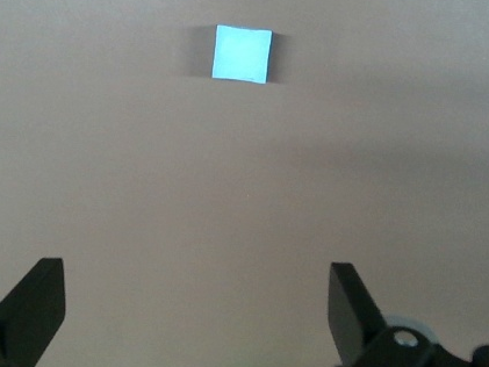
### what move, relative to the hand itself, reaches the blue block at 241,49
Report lengths in centimeters. Count right and down and forward as positive.
2.7, -10.8, 34.8

